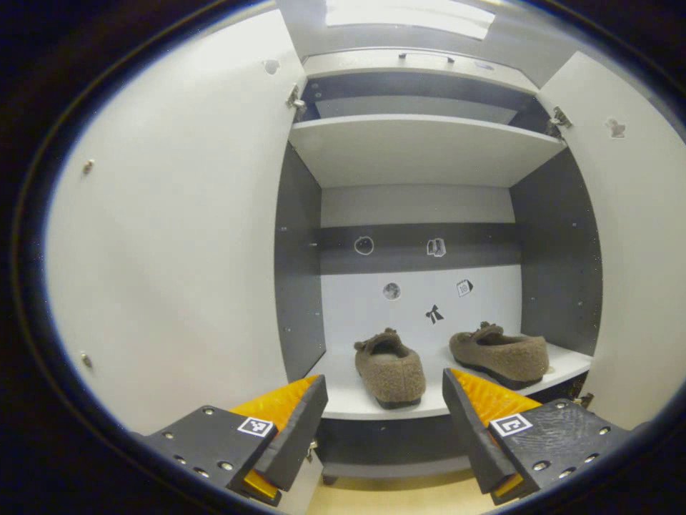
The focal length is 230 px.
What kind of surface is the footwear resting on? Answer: A white shelf
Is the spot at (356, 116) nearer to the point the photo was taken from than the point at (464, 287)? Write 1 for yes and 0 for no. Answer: 1
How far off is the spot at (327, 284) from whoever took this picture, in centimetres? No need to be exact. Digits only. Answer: 55
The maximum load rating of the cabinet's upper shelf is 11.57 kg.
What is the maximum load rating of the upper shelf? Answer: 11.57 kg
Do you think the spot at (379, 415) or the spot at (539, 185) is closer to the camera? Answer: spot at (379, 415)
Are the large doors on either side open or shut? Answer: Open
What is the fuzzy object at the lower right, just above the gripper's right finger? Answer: A brown slipper
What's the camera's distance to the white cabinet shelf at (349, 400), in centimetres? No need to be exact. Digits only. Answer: 28
